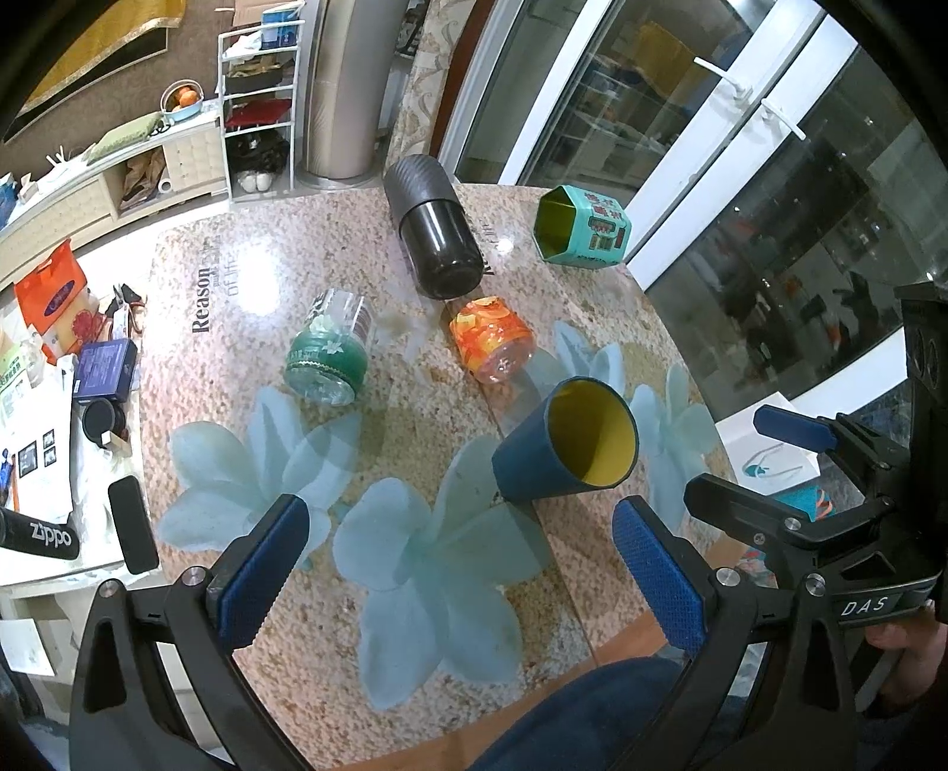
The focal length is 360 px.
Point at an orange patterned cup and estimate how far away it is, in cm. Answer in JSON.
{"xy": [495, 341], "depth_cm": 29.6}
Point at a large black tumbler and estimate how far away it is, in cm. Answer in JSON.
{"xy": [445, 258], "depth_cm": 31.9}
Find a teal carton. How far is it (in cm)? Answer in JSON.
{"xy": [580, 228], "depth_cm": 38.0}
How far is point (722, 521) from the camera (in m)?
0.10
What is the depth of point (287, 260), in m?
0.34
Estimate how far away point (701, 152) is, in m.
0.55
